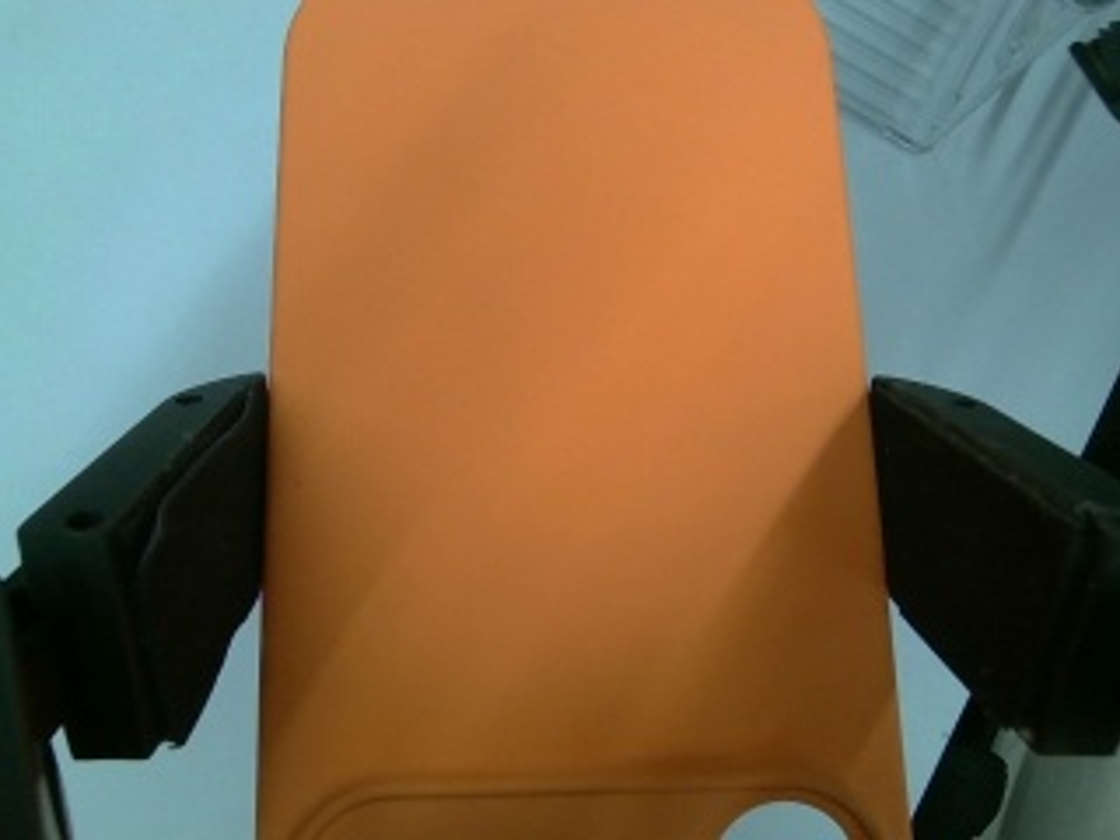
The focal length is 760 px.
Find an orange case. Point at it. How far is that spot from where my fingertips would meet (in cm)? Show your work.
Where the fingertips would meet: pixel (586, 434), depth: about 11.2 cm
Orange case: pixel (575, 603), depth: about 8.3 cm
Forward = object depth - fingertip depth = 8.3 - 11.2 = -2.9 cm
Right of the fingertips: about -0.4 cm
Down from the fingertips: about 1.8 cm
Distance = sqrt(forward^2 + right^2 + down^2) = sqrt((-2.9)^2 + (-0.4)^2 + 1.8^2) = 3.4 cm
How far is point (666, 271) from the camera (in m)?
0.090
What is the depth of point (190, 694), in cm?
7.4
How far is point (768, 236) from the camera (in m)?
0.091
